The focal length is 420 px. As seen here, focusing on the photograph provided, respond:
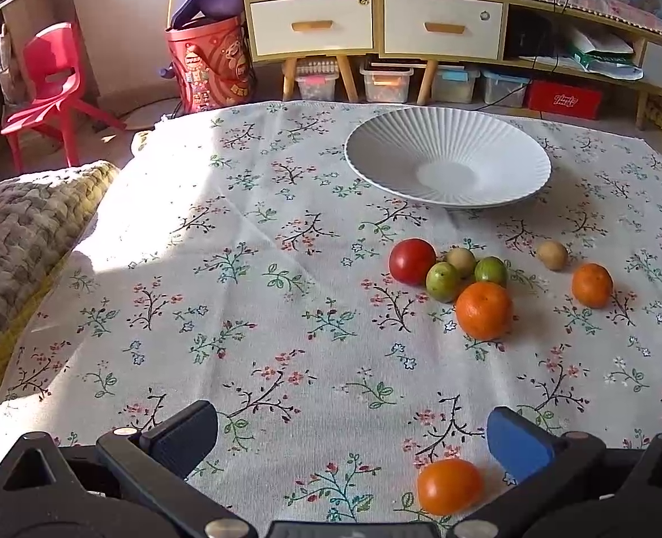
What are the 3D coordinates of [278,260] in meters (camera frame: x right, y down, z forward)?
(-0.044, -0.007, 0.355)

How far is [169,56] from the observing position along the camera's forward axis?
141.6 cm

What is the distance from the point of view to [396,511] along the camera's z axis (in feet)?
0.672

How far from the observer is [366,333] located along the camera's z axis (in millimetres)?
298

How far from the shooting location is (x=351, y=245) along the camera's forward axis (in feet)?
1.193

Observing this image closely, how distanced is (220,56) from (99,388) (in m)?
1.215

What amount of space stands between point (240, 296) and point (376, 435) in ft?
0.512

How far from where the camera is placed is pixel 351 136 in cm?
42.9

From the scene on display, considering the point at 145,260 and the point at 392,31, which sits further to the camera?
the point at 392,31

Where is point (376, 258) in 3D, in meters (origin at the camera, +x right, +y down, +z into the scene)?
(0.038, -0.009, 0.352)

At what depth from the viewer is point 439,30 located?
3.581 ft

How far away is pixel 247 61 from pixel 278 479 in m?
1.363

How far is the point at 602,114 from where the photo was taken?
1277mm

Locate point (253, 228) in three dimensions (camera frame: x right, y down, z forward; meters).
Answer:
(-0.071, -0.038, 0.388)

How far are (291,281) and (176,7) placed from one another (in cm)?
127.3

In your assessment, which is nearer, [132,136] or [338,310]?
[338,310]

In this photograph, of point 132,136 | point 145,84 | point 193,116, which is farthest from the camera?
point 145,84

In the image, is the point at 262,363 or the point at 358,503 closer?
the point at 358,503

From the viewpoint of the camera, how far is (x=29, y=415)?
0.247 m

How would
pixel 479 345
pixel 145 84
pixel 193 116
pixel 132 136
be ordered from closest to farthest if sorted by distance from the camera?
pixel 479 345
pixel 193 116
pixel 132 136
pixel 145 84

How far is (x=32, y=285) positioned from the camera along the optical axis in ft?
1.165

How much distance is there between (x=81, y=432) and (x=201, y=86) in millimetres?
1251

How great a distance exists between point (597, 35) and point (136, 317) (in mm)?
1581
